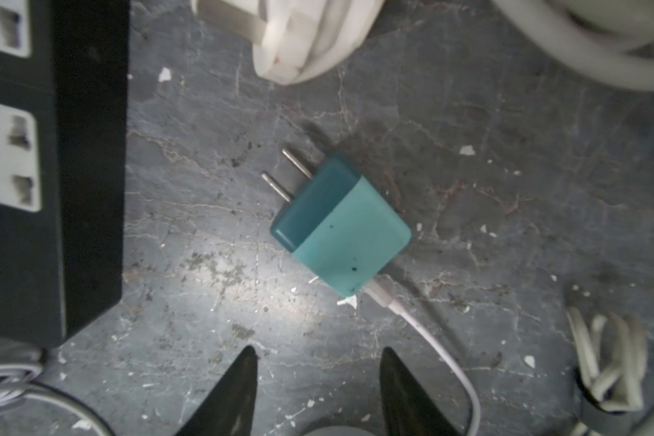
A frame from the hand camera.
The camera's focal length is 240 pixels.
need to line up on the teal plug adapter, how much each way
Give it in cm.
Roughly 0.9cm to the right and 4.1cm up.
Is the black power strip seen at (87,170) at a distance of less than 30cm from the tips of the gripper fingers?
Yes
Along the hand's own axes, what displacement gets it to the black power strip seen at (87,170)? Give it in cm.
It's 9.7cm to the left, 6.0cm up and 3.4cm forward.
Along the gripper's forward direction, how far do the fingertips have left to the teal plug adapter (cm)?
I'd say 1.9cm.
